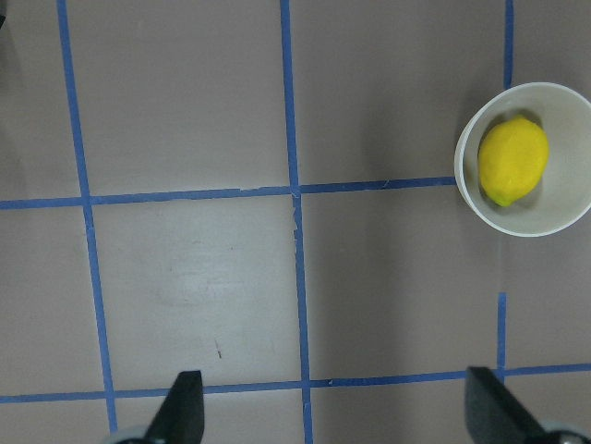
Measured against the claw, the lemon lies right.
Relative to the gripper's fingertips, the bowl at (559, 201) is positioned 26.3 centimeters right, 4.8 centimeters up and 30.4 centimeters forward.
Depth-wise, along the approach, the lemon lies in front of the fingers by 28.1 centimeters.
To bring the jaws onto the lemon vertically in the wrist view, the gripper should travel 9.5 centimeters up.
